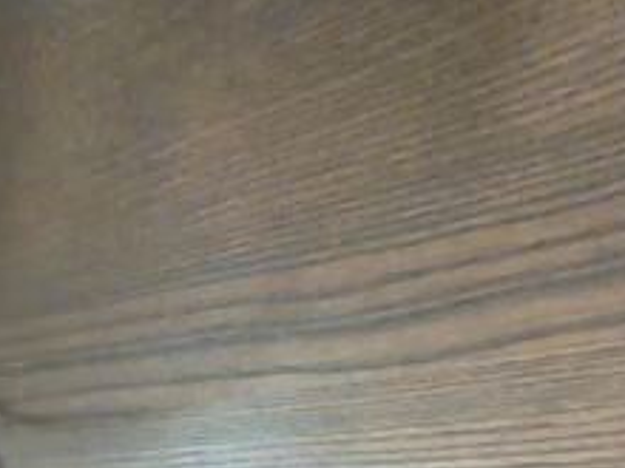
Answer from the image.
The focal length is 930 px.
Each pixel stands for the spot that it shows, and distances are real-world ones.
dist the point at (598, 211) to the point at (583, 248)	9 millimeters
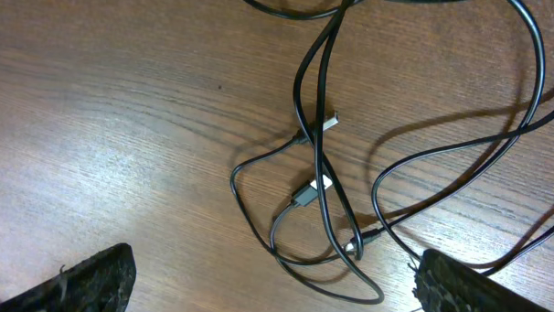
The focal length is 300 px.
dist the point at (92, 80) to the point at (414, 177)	250 millimeters
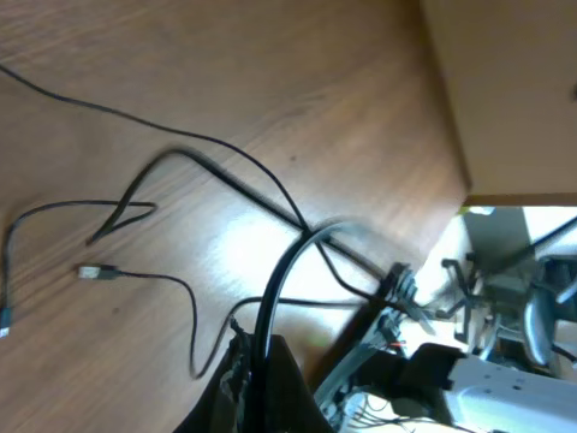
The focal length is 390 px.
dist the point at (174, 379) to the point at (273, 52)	401 millimeters
